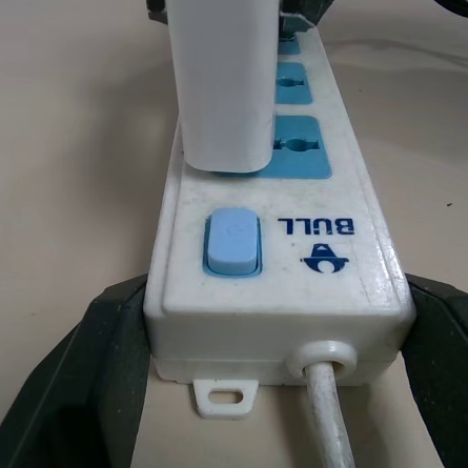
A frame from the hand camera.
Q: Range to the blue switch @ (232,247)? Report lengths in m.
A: about 0.09 metres
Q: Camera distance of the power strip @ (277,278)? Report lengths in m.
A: about 0.09 metres
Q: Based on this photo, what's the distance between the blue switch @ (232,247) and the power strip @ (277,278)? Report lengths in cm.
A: about 1 centimetre
